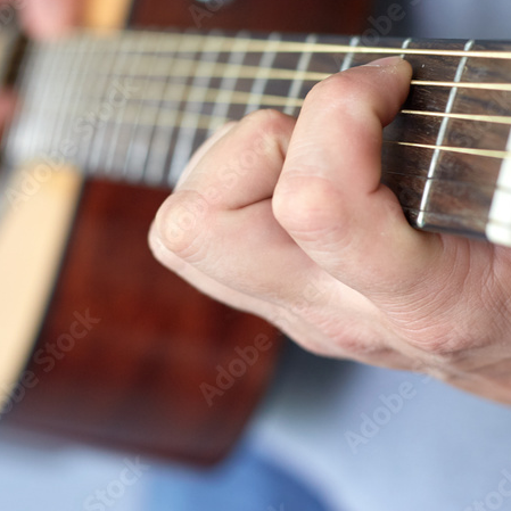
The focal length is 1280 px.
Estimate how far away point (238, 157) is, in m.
0.294
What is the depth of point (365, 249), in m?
0.275
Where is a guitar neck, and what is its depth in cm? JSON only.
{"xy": [241, 75], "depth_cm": 38.7}
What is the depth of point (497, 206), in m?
0.282
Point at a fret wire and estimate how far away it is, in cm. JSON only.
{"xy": [441, 136], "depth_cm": 29.0}
